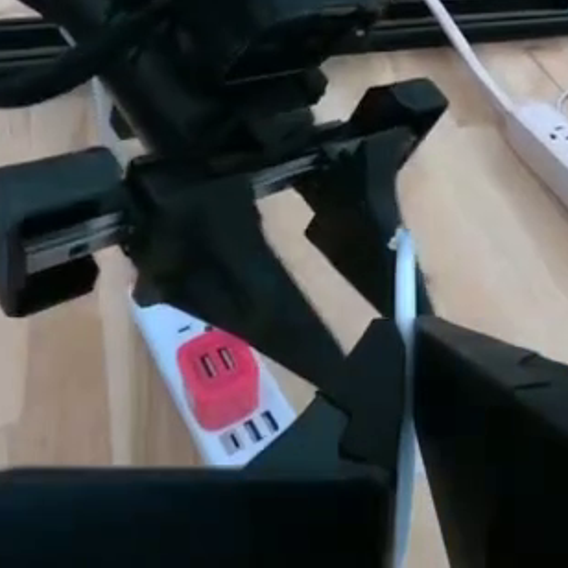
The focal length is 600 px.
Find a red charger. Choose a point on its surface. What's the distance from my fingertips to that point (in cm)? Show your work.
Where the fingertips would meet: at (398, 341), depth ~ 10.9 cm
Red charger: at (216, 358), depth ~ 28.9 cm
Forward = object depth - fingertip depth = 28.9 - 10.9 = 18.0 cm
Right of the fingertips ~ -7.0 cm
Down from the fingertips ~ 3.9 cm
Distance = sqrt(forward**2 + right**2 + down**2) = sqrt(18.0**2 + (-7.0)**2 + 3.9**2) = 19.7 cm
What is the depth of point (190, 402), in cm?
29.1
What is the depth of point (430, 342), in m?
0.09
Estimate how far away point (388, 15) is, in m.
0.61
